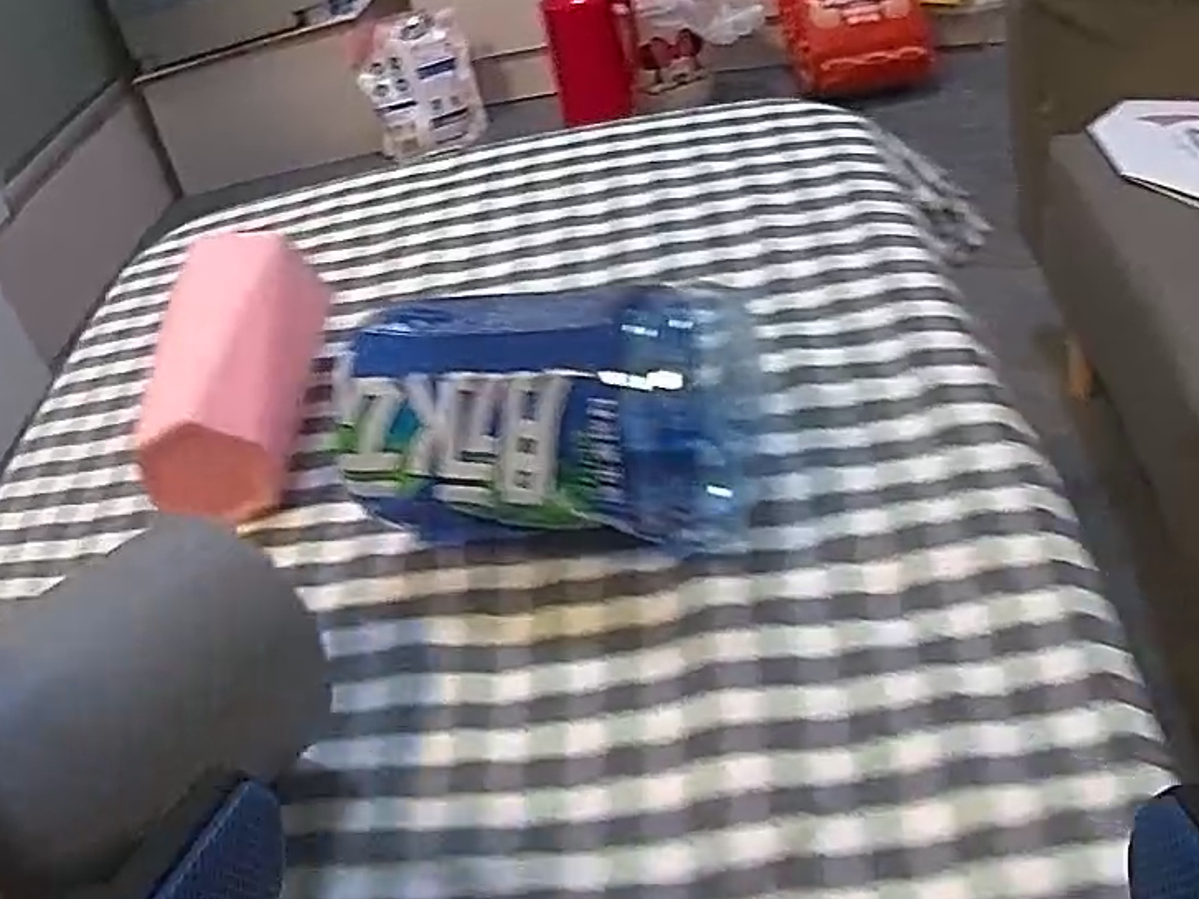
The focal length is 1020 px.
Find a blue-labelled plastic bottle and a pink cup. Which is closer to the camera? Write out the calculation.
Blue-labelled plastic bottle: pixel (589, 411), depth ≈ 24.9 cm
Pink cup: pixel (239, 343), depth ≈ 31.7 cm
Depths: 24.9 < 31.7
Answer: blue-labelled plastic bottle
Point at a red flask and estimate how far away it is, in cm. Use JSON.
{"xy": [589, 15], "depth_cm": 139.8}
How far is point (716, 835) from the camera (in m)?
0.224
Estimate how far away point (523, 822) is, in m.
0.233
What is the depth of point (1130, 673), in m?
0.242
